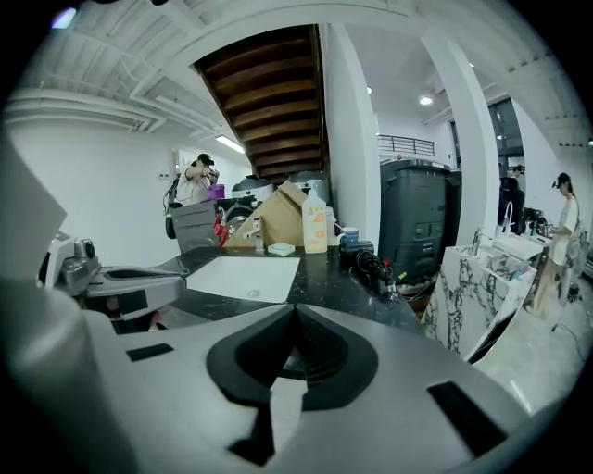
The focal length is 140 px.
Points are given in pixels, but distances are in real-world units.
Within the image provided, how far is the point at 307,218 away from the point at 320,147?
2.077 meters

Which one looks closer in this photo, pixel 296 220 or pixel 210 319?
pixel 210 319

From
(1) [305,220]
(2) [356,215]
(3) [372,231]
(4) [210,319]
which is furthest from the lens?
(2) [356,215]

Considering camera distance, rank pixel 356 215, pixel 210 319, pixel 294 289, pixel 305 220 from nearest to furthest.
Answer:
pixel 210 319 < pixel 294 289 < pixel 305 220 < pixel 356 215

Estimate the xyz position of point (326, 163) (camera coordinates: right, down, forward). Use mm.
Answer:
(578, -1321, 2338)

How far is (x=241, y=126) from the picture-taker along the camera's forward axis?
1.643 meters

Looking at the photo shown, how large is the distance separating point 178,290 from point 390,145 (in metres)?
6.711

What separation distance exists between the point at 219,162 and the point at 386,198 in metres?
3.679

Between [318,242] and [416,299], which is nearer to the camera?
[318,242]

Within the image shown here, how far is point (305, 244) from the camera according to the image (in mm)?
612

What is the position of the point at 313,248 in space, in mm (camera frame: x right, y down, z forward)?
(80, 53, 588)

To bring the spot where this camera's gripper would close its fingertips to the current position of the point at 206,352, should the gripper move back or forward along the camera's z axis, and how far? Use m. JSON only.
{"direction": "back", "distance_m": 0.065}

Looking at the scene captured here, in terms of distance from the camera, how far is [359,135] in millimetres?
719

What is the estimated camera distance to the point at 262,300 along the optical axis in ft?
1.090

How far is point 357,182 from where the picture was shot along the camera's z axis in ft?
3.068

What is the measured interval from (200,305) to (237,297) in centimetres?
10.3

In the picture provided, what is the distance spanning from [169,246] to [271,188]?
6.787ft

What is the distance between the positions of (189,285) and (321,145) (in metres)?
2.418

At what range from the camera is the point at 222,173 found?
3152mm

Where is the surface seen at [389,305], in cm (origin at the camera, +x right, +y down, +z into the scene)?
(21.4, 15.8, 26.0)

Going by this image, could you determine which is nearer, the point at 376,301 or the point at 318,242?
the point at 376,301

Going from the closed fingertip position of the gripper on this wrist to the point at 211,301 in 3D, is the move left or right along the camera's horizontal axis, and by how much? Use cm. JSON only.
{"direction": "left", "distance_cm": 21.7}

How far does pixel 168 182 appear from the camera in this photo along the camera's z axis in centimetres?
189.8

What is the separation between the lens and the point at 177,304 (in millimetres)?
301

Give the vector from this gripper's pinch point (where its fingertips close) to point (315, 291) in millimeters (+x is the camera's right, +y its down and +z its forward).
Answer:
(62, 93, 246)

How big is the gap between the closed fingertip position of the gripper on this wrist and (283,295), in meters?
0.261

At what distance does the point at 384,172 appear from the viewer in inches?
33.89
